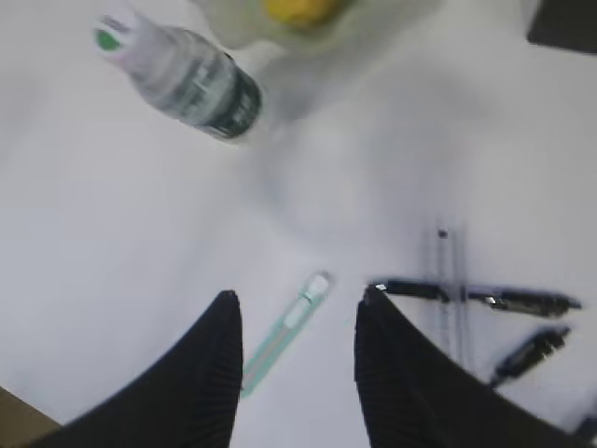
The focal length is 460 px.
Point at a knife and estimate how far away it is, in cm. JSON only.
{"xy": [279, 345], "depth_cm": 38.7}
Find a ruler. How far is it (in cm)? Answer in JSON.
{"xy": [448, 280], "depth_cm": 35.1}
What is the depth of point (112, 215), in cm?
45.0
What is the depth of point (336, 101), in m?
0.39
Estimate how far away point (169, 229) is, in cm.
42.9
